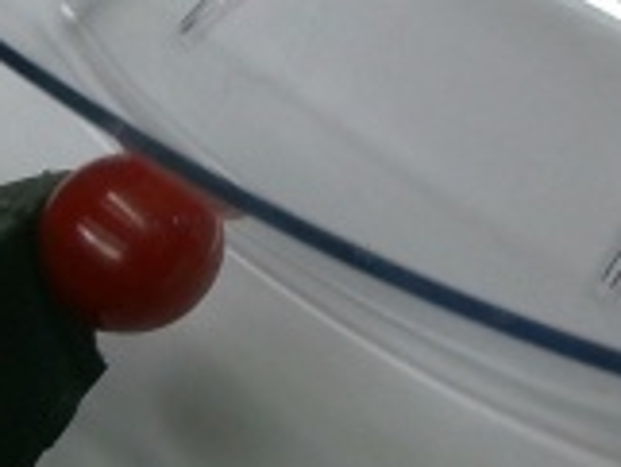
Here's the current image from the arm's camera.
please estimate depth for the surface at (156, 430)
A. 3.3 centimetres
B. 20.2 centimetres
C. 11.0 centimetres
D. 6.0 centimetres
C

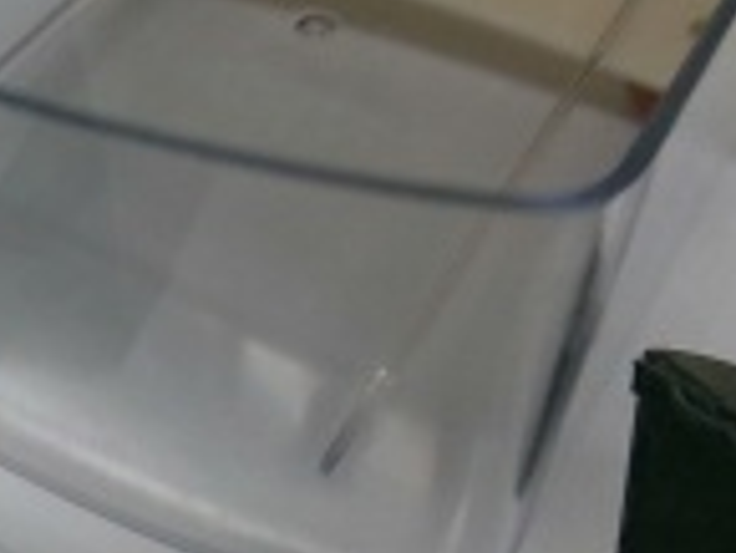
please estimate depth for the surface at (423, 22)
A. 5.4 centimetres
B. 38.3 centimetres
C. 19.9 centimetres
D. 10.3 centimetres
C

